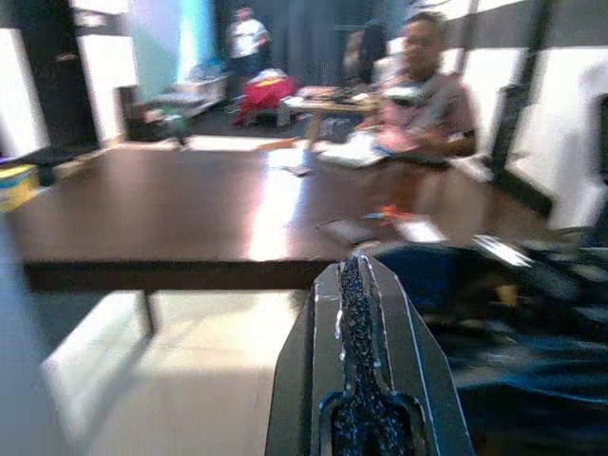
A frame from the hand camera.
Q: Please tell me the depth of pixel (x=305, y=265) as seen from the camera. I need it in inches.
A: 21.6 inches
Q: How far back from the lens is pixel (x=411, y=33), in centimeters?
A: 123.6 centimeters
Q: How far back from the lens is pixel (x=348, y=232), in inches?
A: 25.4 inches
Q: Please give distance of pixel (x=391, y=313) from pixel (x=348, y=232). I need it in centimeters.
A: 56.7 centimeters
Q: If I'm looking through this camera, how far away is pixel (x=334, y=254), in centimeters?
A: 56.7 centimeters
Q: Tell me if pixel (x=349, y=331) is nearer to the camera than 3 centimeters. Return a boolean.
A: false
